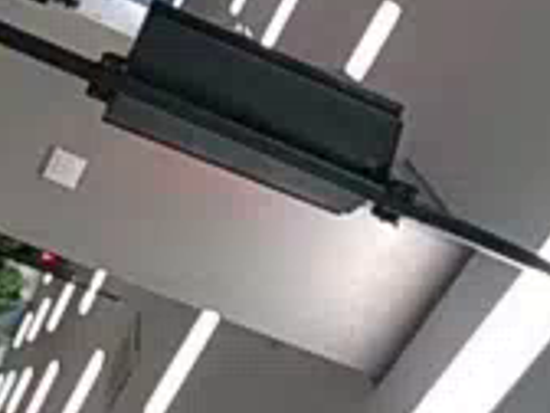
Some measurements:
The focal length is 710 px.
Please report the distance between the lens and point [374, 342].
I'd say 291.0 cm.

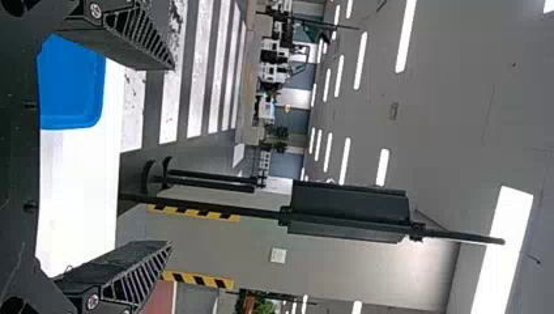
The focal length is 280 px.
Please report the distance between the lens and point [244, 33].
I'd say 597.6 cm.

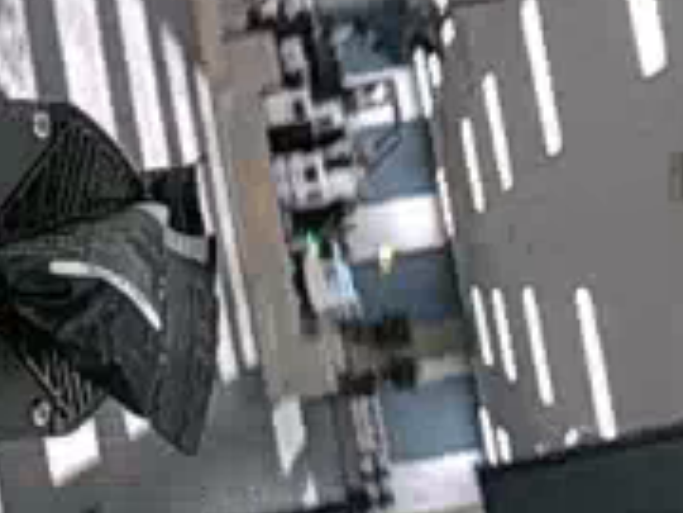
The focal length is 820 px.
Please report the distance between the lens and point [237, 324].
I'd say 558.0 cm.

